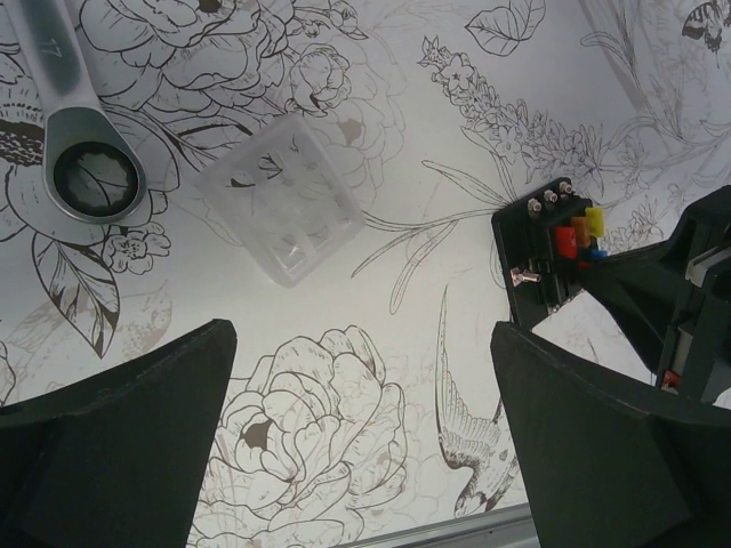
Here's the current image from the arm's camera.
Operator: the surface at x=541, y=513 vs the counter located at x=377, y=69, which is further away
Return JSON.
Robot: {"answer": "counter located at x=377, y=69"}
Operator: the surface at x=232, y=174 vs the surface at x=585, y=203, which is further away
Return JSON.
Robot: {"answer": "surface at x=585, y=203"}
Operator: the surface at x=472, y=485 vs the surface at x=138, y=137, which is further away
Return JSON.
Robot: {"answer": "surface at x=472, y=485"}
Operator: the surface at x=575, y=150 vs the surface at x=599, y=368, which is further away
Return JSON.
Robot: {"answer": "surface at x=575, y=150"}
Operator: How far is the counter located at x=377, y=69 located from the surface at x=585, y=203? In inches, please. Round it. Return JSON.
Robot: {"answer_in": 6}
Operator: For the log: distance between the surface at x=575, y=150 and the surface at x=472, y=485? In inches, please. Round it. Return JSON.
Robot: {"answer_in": 9}
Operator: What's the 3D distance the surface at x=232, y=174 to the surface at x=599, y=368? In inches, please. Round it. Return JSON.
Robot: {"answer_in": 6}
